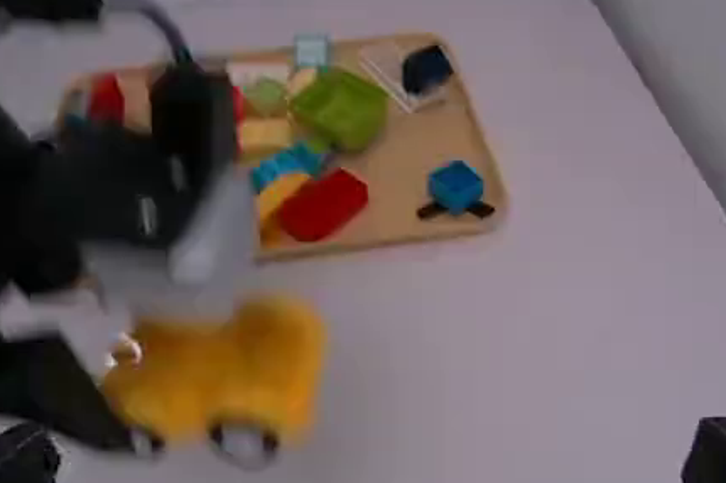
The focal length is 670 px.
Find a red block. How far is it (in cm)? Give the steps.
Pixel: (325, 203)
Opposite edges: (289, 234), (357, 177)
Size in the image = √((357 - 289)² + (234 - 177)²) = 89 px
True size ≈ 6.8 cm
Depth = focal length · true size / size in the image = 670 · 6.8 / 89 = 51.2 cm
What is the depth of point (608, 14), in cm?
72.8
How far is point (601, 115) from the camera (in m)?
0.596
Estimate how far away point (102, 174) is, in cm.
20.7
